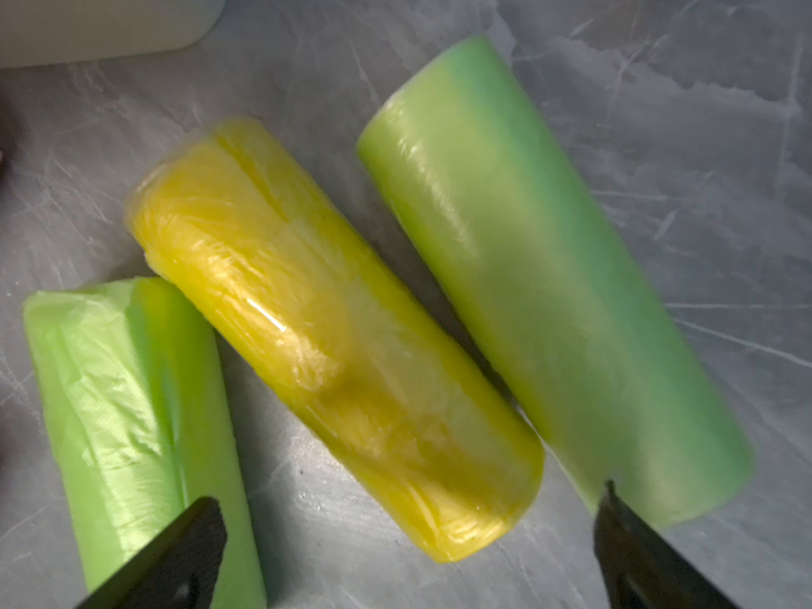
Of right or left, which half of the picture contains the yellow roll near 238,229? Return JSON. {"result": "left"}
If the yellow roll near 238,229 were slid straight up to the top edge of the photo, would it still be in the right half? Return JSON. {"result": "no"}
